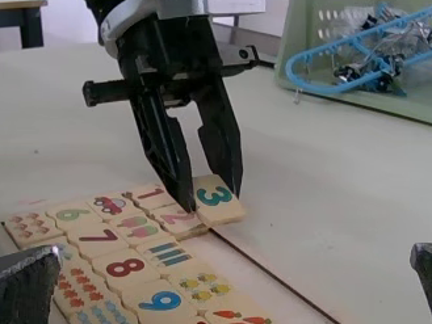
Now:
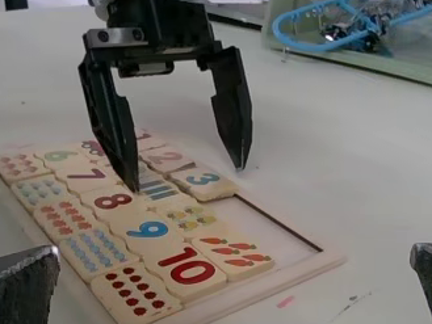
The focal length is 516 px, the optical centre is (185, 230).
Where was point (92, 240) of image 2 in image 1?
[104, 314]
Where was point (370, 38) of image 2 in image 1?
[384, 79]
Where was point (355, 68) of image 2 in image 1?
[369, 111]
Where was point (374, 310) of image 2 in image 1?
out of view
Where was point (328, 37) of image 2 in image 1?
[342, 78]
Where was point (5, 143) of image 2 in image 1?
[17, 199]
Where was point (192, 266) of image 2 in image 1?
out of view
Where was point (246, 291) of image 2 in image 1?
out of view
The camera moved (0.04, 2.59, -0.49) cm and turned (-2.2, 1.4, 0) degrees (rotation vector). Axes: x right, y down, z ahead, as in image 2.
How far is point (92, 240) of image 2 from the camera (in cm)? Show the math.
Match in image 1: (104, 314)
Lens distortion: small
Corrected for the turn = (104, 314) rotated by (2.2, -1.4, 0) degrees = (92, 294)
Disparity in y = 294 − 240 = 54 px
Pixels from centre = 294 − 230 = 64 px
Depth = (focal length × move down − pixels from centre × move ahead) / disparity = (516 × 2.59 − 64 × (-0.49)) / 54 = (1336.44 − (-31.36)) / 54 = 1367.8 / 54 = 25.3 cm
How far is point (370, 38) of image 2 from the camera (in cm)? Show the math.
Match in image 1: (384, 79)
Lens distortion: small
Corrected for the turn = (384, 79) rotated by (2.2, -1.4, 0) degrees = (372, 59)
Disparity in y = 59 − 38 = 21 px
Pixels from centre = 59 − 230 = -171 px
Depth = (focal length × move down − pixels from centre × move ahead) / disparity = (516 × 2.59 − (-171) × (-0.49)) / 21 = (1336.44 − 83.79) / 21 = 1252.65 / 21 = 59.7 cm
